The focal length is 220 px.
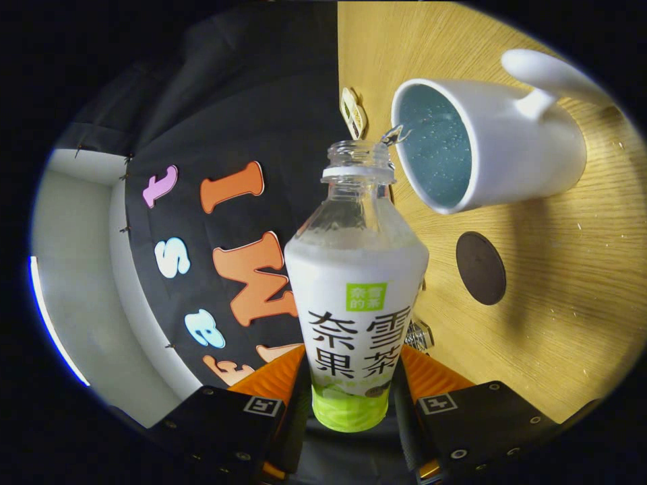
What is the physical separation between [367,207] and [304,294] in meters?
0.05

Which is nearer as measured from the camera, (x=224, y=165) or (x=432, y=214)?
(x=432, y=214)

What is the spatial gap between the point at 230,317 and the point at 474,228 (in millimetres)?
934

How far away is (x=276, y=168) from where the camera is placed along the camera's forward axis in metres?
0.80

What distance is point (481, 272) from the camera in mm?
258

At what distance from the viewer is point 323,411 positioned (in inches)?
4.31

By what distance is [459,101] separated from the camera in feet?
0.21

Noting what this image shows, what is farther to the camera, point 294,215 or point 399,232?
point 294,215

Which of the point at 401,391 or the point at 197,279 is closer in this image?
the point at 401,391

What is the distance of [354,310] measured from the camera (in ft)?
0.25

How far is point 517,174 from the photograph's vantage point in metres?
0.08

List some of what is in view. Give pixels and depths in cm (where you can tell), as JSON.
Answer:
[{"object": "white panel", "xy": [83, 269]}, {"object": "white mug", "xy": [494, 145], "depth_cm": 6.7}, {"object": "dark round coaster", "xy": [480, 267], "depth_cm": 25.7}, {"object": "clear bottle", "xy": [356, 289]}, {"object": "wooden table", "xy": [575, 289]}]

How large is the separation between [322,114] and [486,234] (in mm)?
846

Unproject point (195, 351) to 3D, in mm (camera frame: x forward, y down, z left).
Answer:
(920, 667, 733)

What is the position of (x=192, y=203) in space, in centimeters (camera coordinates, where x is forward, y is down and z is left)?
(85.4, -20.2, 59.4)

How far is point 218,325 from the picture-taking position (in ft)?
2.81

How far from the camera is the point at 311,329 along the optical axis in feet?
0.29

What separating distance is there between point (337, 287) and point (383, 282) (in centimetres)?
1.6
